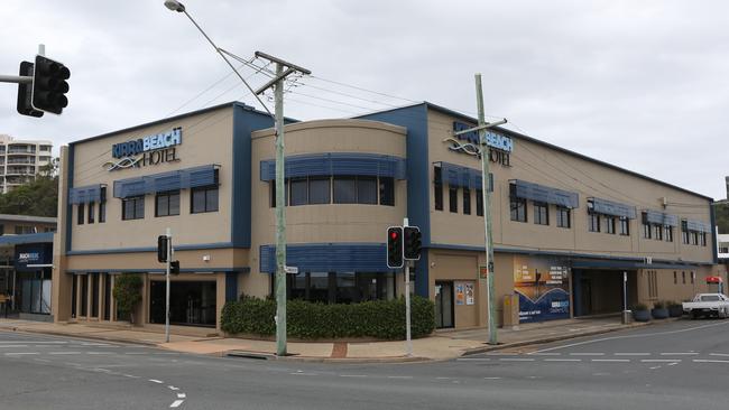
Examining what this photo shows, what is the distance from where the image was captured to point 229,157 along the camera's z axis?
27.3 metres

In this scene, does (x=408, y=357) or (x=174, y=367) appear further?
(x=408, y=357)

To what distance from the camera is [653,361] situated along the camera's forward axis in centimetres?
1809

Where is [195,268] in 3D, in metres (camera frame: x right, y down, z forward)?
(-7.16, 2.69, 28.02)

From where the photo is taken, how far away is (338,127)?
25.6 metres

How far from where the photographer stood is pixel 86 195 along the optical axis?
33.5 meters

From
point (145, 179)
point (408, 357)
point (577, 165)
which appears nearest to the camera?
point (408, 357)

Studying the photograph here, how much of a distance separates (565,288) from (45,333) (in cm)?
2611

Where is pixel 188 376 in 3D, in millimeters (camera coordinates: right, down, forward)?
(-3918, 3843, 14750)

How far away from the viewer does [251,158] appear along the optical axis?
91.3ft

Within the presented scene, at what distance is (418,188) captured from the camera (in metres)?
26.6

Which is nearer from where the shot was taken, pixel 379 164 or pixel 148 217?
pixel 379 164

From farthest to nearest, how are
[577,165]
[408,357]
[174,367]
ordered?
[577,165], [408,357], [174,367]

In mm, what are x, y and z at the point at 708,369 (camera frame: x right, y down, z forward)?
(8462, 4045, 16266)

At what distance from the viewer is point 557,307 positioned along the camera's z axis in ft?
114

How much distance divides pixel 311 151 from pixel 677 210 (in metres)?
37.3

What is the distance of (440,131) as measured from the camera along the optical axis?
27.6 m

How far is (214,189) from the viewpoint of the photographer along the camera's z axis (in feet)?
92.1

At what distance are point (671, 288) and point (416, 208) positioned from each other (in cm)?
2935

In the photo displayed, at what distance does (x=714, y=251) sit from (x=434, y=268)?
4154 centimetres

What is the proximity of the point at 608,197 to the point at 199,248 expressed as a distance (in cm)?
2597

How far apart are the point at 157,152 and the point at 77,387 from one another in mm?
19136

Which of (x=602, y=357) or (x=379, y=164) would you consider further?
(x=379, y=164)
